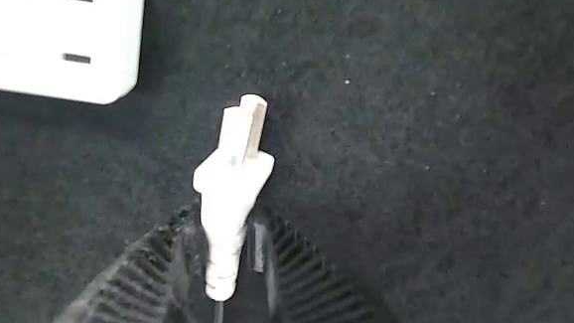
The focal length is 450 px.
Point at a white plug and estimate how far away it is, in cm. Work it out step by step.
Location: (230, 178)
Endpoints: (193, 184), (253, 203)
Span in pixels = sqrt((253 - 193)**2 + (203 - 184)**2) = 63 px
True span ~ 1.6 cm
Distance = focal length * true span / span in pixels = 450 * 1.6 / 63 = 11.4 cm
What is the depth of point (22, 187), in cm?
12.0
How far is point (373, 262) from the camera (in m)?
0.126
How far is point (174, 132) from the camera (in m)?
0.116
